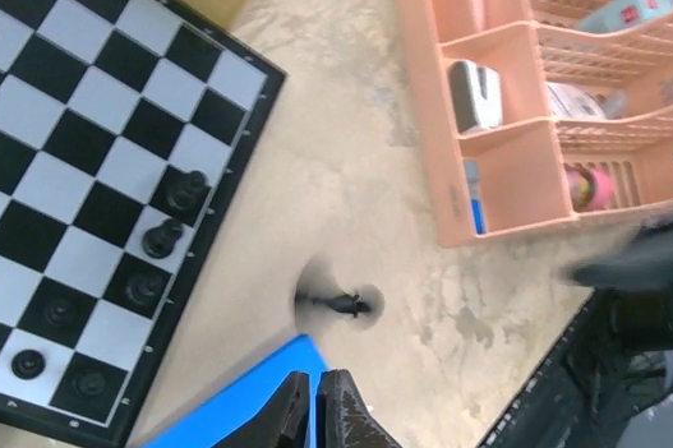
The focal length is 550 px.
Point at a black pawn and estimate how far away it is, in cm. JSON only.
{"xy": [161, 236], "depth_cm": 32.1}
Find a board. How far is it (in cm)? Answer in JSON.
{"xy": [37, 111], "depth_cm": 30.6}
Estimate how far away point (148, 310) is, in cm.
32.3
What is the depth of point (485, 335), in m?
0.49
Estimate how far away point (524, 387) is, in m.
0.50
